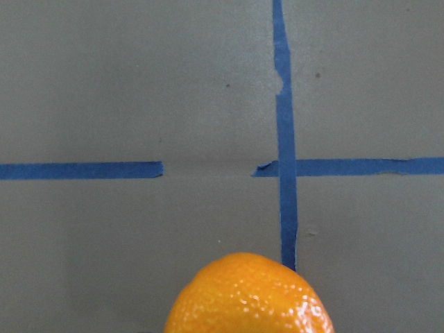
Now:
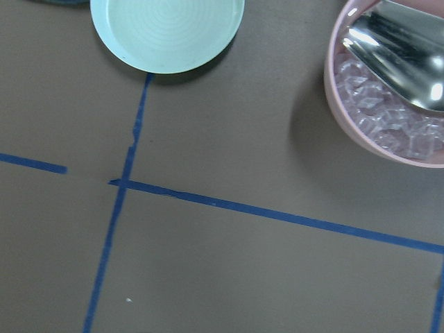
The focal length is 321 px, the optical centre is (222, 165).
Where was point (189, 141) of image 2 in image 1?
[393, 58]
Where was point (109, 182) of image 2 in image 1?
[256, 173]
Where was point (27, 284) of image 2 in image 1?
out of view
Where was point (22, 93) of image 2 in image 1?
[47, 47]
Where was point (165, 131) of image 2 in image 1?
[339, 51]
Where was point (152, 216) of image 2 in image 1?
[370, 224]
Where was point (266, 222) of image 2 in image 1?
out of view
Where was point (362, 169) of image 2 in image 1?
out of view
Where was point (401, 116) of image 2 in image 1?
out of view
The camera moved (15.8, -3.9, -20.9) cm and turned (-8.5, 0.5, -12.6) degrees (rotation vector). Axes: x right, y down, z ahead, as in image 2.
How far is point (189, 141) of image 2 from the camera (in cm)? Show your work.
Match in image 1: (393, 58)
Lens distortion: small
Corrected for the turn = (393, 58) rotated by (8.5, -0.5, 12.6) degrees = (424, 46)
Disparity in x = 424 − 189 = 235 px
Pixels from centre = 424 − 222 = 202 px
Depth = (focal length × move right − pixels from centre × move ahead) ÷ disparity = (321 × 15.8 − 202 × (-20.9)) ÷ 235 = (5071.8 − (-4221.8)) ÷ 235 = 9293.6 ÷ 235 = 39.5 cm
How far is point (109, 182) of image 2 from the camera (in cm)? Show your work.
Match in image 1: (256, 173)
Lens distortion: small
Corrected for the turn = (256, 173) rotated by (8.5, -0.5, 12.6) degrees = (256, 133)
Disparity in x = 256 − 109 = 147 px
Pixels from centre = 256 − 222 = 34 px
Depth = (focal length × move right − pixels from centre × move ahead) ÷ disparity = (321 × 15.8 − 34 × (-20.9)) ÷ 147 = (5071.8 − (-710.6)) ÷ 147 = 5782.4 ÷ 147 = 39.3 cm
